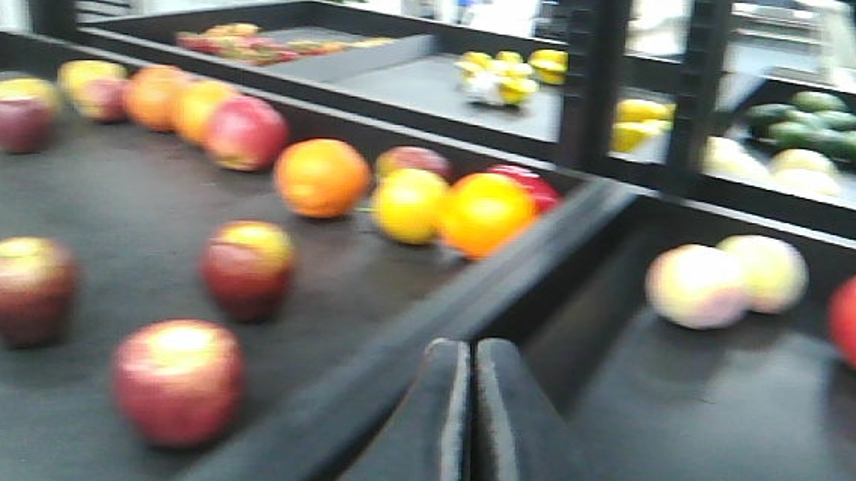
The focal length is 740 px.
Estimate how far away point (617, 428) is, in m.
0.563
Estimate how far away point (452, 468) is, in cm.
8.1
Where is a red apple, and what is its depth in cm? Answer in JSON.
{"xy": [178, 368], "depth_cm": 47.0}
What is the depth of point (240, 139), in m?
0.960
